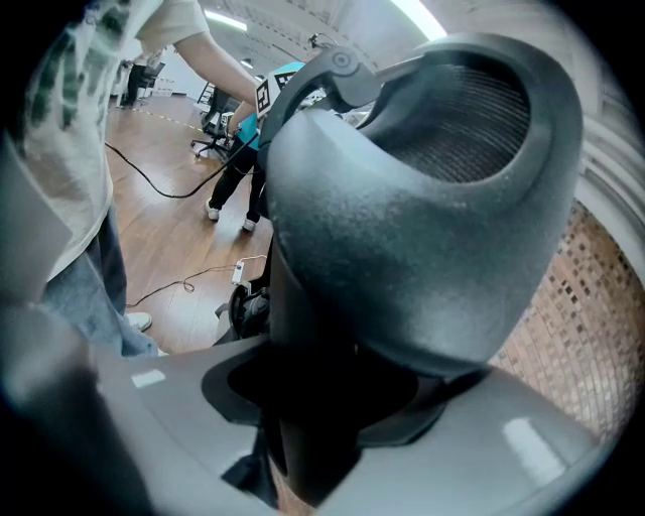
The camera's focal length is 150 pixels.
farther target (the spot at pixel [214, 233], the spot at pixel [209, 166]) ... The spot at pixel [209, 166].
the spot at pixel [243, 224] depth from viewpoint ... 142.4 cm.
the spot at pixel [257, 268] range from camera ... 124.5 cm.
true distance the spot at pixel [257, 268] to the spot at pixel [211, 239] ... 46.9 cm.
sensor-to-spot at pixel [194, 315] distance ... 71.4 cm.
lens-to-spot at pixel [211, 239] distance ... 108.3 cm.
